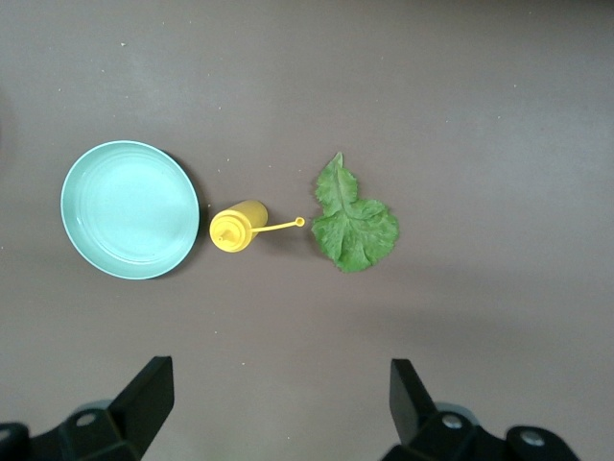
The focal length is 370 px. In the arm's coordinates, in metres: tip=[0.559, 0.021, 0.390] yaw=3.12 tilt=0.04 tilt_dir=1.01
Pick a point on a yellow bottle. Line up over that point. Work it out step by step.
Yellow bottle: at (235, 226)
Spot straight below the gripper: (305, 232)
Error right in the image ≈ -0.070 m
Error up in the image ≈ 0.032 m
Image right, in the arm's axes = (cos(yaw), sin(yaw)) = (cos(3.12), sin(3.12)) = (-1.000, 0.022)
Image up, in the arm's axes = (-sin(yaw), cos(yaw)) = (-0.022, -1.000)
Move = error right × image right + error up × image up = -0.070 × (-1.000, 0.022) + 0.032 × (-0.022, -1.000) = (0.069, -0.034) m
Target = tip + move = (0.559, 0.021) + (0.069, -0.034) = (0.628, -0.013) m
Length of the move = √(0.069² + (-0.034)²) = 0.077 m
Lined up already (within 0.02 m)? 0.077 ≥ 0.02, so no
